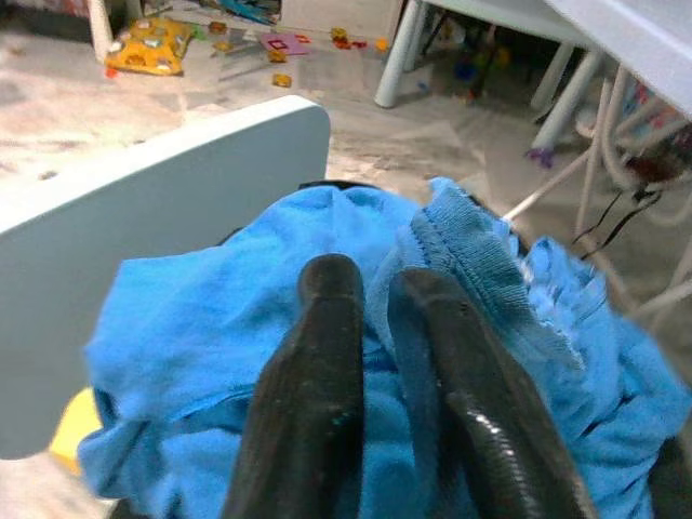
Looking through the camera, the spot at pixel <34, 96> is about 48 inches away.
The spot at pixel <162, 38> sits 58 inches from the camera.
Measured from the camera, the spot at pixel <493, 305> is 5 inches away.
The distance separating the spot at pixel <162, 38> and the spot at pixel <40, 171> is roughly 27 inches.
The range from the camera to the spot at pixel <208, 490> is 5 inches.
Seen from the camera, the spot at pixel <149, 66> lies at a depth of 55 inches.
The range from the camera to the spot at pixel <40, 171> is 41 inches.
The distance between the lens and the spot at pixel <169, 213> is 12 inches.
